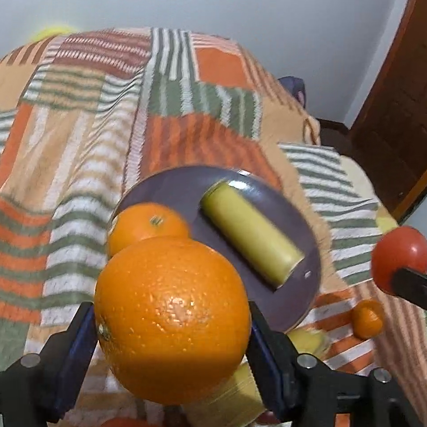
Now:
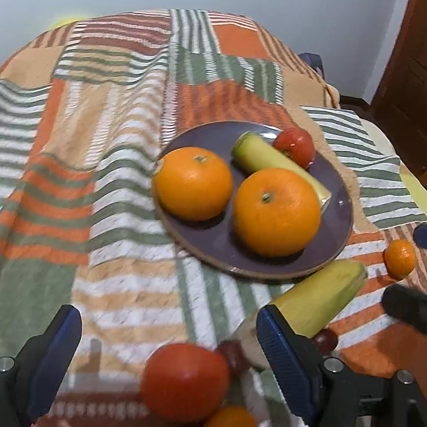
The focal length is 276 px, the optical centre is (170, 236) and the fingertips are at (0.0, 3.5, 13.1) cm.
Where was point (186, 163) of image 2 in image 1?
[141, 225]
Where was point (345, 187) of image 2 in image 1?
[315, 241]
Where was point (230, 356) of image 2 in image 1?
out of view
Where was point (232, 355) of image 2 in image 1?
out of view
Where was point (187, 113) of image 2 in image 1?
[155, 152]
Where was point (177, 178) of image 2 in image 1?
[129, 244]
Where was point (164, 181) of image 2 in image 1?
[116, 245]
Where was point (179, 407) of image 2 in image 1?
out of view
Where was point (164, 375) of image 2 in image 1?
out of view
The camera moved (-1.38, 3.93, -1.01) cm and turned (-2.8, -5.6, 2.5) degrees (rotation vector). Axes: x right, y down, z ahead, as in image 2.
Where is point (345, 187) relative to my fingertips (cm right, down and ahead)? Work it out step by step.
Same point in image 1: (315, 241)
Lens distortion: too large to triangulate
Estimated depth ≈ 23.5 cm
Right of the camera ≈ 17.7 cm
Down from the camera ≈ -5.0 cm
From the fingertips = (right, down, depth) - fingertips = (17.7, -5.0, 23.5) - (0.0, 3.5, 13.1) = (17.7, -8.5, 10.4) cm
Between the fingers? no
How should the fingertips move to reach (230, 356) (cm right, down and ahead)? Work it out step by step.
Same point in image 1: out of view, so can't triangulate
Estimated depth ≈ 15.2 cm
Right of the camera ≈ 3.6 cm
Down from the camera ≈ 7.2 cm
From the fingertips = (right, down, depth) - fingertips = (3.6, 7.2, 15.2) - (0.0, 3.5, 13.1) = (3.6, 3.7, 2.1) cm
Between the fingers? no
